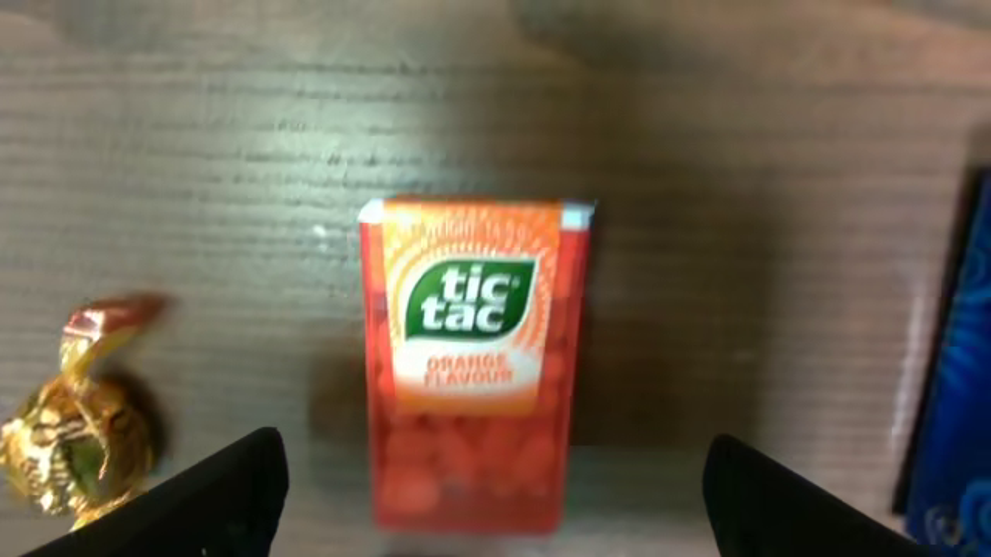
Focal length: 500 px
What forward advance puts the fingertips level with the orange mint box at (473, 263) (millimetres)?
6 millimetres
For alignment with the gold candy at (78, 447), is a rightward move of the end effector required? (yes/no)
No
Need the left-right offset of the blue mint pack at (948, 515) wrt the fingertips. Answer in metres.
0.088 metres to the right
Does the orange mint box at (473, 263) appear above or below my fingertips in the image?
Above
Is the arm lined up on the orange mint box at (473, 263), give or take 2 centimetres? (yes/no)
No
